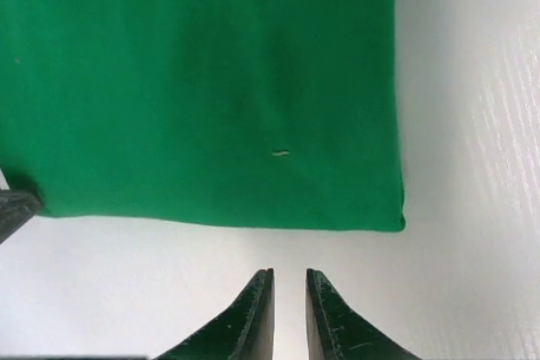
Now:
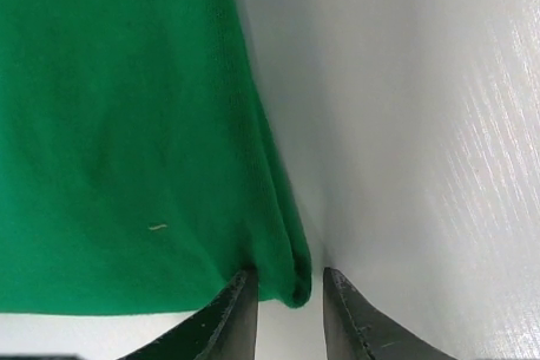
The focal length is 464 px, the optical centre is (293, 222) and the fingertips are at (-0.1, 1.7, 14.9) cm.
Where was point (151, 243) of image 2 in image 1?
[271, 167]
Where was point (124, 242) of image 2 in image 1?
[248, 163]
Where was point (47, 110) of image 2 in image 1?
[213, 43]
